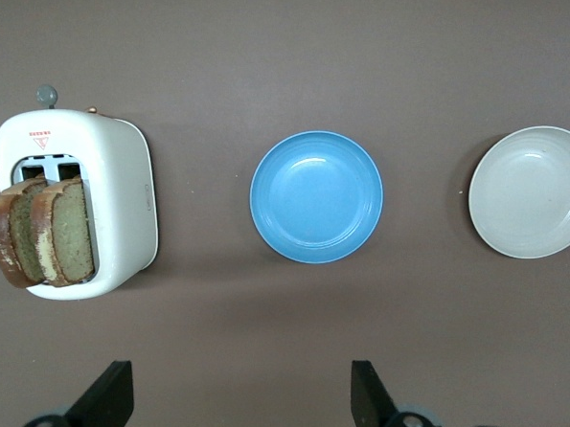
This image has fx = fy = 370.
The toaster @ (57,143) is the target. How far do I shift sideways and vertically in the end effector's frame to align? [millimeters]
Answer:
left: 221 mm, up: 135 mm
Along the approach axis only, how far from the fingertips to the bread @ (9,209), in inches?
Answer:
7.9 in
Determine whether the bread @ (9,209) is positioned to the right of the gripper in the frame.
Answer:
no
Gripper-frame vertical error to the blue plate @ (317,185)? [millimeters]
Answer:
up: 92 mm
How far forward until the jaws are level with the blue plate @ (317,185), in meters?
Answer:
0.413 m
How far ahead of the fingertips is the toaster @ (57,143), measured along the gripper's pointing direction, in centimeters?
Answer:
25.7 cm
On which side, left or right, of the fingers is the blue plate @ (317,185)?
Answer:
right
